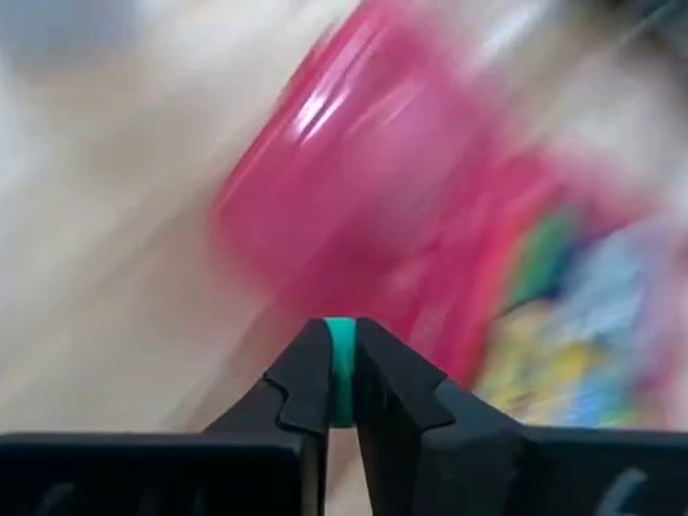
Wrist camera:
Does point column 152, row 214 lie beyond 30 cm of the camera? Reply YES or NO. NO
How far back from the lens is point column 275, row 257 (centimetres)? It's 26.2 cm away.
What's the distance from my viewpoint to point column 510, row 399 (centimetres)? Approximately 28.3 cm.
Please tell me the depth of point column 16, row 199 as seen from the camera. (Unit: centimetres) It's about 21.6 cm away.
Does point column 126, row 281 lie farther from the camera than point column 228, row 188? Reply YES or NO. NO
